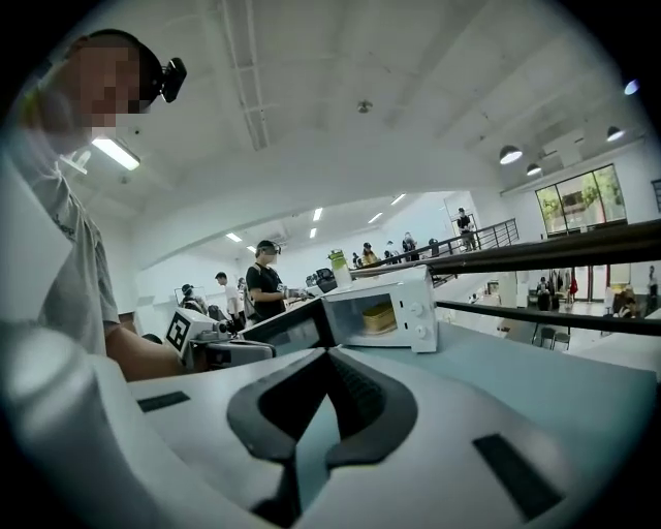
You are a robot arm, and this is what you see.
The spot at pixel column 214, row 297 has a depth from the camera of 4.10 meters.
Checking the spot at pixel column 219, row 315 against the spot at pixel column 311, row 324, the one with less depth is the spot at pixel column 311, row 324.
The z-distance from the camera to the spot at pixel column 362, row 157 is 2.40 meters.
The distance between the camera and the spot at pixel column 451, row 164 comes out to 2.95 meters.
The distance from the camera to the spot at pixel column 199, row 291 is 3.31 meters.
